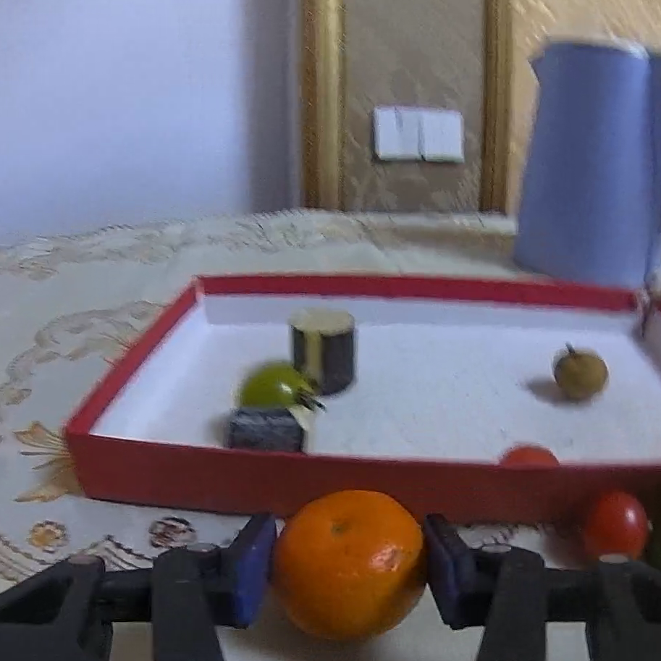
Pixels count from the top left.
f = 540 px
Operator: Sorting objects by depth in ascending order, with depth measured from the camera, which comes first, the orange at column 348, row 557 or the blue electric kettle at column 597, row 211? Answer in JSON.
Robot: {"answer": "the orange"}
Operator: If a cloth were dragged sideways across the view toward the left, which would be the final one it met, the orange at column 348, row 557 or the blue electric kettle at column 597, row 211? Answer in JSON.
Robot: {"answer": "the orange"}
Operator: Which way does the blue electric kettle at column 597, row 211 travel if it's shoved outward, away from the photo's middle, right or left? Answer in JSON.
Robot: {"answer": "right"}
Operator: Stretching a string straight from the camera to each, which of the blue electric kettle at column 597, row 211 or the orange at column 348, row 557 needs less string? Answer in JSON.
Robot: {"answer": "the orange"}
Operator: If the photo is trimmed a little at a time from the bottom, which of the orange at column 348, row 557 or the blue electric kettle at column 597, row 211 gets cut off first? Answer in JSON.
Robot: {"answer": "the orange"}
